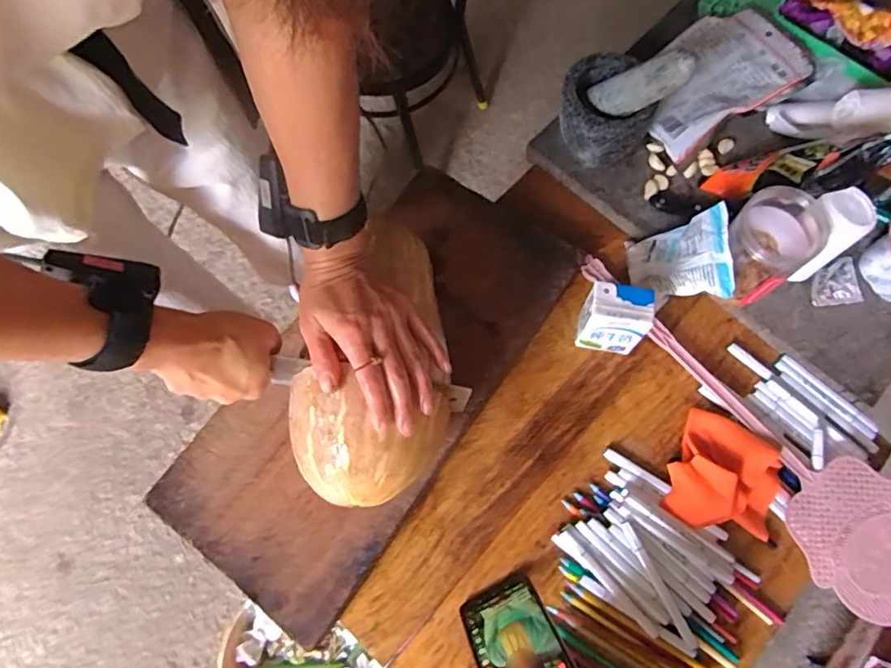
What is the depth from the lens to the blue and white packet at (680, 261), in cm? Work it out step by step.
Edge pixels: (626, 263), (730, 250)
Physical span across the line of sight ≈ 11.9 cm
Span in pixels = √((730 − 626)² + (263 − 250)²) = 105 px
Focal length ≈ 550 px
Distance from the camera = focal length × physical span / span in pixels = 550 × 11.9 / 105 = 62.3 cm
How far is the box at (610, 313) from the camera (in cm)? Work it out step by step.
Edge pixels: (579, 314), (652, 326)
Physical span across the line of sight ≈ 8.3 cm
Span in pixels = √((652 − 579)² + (326 − 314)²) = 74 px
Distance from the camera = focal length × physical span / span in pixels = 550 × 8.3 / 74 = 61.7 cm
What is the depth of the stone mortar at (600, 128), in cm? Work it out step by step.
Edge pixels: (607, 51), (607, 166)
Physical span across the line of sight ≈ 13.9 cm
Span in pixels = 166 − 51 = 115 px
Distance from the camera = focal length × physical span / span in pixels = 550 × 13.9 / 115 = 66.5 cm
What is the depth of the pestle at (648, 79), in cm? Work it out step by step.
Edge pixels: (591, 104), (695, 57)
Physical span across the line of sight ≈ 12.4 cm
Span in pixels = √((695 − 591)² + (104 − 57)²) = 114 px
Distance from the camera = focal length × physical span / span in pixels = 550 × 12.4 / 114 = 59.8 cm
